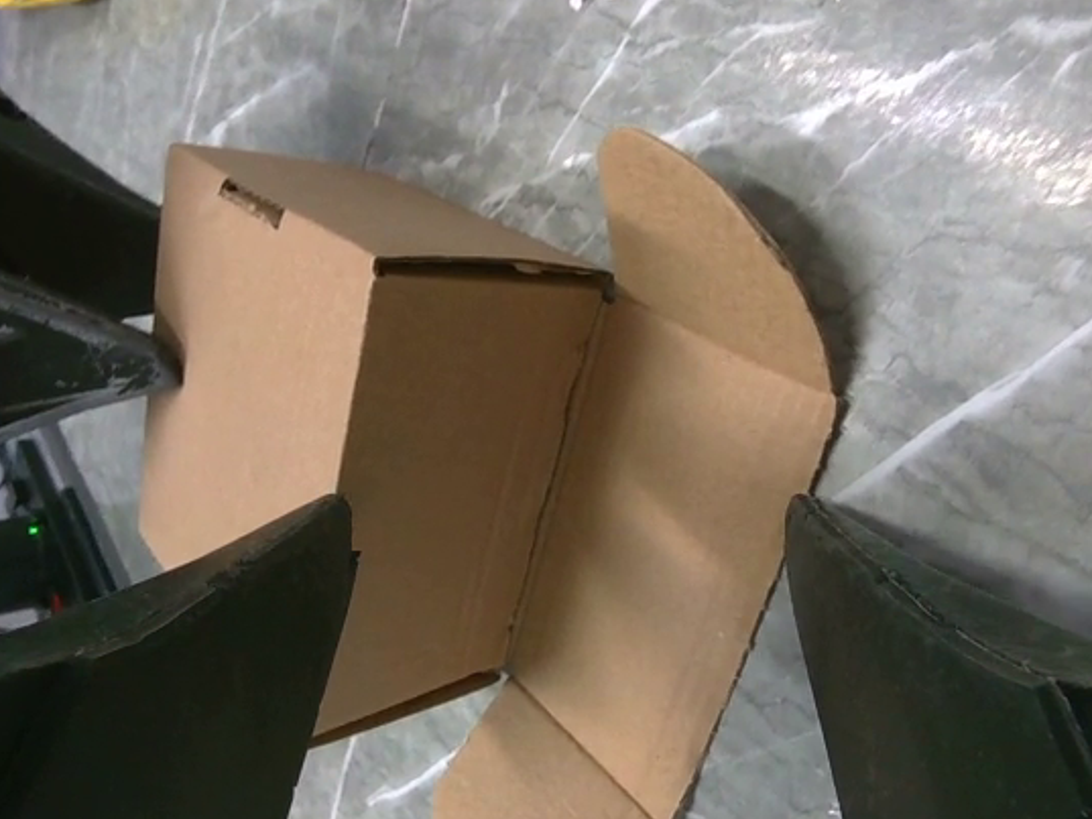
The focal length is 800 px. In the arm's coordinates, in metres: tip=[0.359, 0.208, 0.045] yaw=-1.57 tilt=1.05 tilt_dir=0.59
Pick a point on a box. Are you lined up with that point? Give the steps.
Box: pixel (568, 450)
Where the gripper would land if lowered straight down: (660, 498)
Gap right in the picture ≈ -0.026 m
Gap up in the picture ≈ 0.009 m
Picture right, in the arm's axes = (cos(yaw), sin(yaw)) = (cos(-1.57), sin(-1.57)) = (0.001, -1.000)
Picture up, in the arm's axes = (-sin(yaw), cos(yaw)) = (1.000, 0.001)
Move = gap right × picture right + gap up × picture up = -0.026 × (0.001, -1.000) + 0.009 × (1.000, 0.001) = (0.009, 0.026) m
New position = tip + move = (0.359, 0.208) + (0.009, 0.026) = (0.368, 0.234) m
Length of the move = √(0.009² + 0.026²) = 0.028 m
Lined up (within 0.02 m)? 0.028 ≥ 0.02, so no
